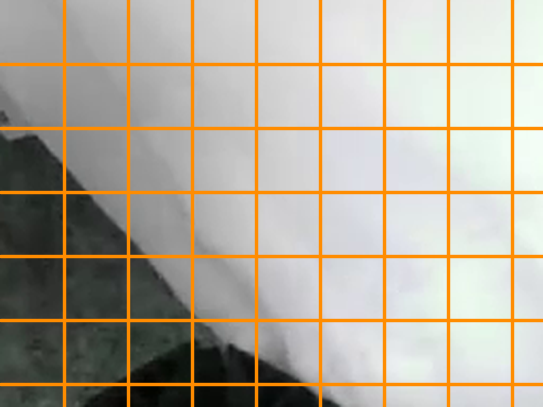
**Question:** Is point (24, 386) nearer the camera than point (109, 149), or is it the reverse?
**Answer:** point (109, 149)

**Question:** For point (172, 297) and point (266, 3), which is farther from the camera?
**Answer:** point (172, 297)

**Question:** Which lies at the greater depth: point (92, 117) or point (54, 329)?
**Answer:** point (54, 329)

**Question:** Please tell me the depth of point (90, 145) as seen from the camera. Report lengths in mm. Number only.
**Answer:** 142

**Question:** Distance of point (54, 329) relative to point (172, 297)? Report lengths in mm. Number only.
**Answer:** 23

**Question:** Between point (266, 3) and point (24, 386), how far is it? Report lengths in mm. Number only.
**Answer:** 88

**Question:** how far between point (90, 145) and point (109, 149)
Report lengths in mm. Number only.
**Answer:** 3

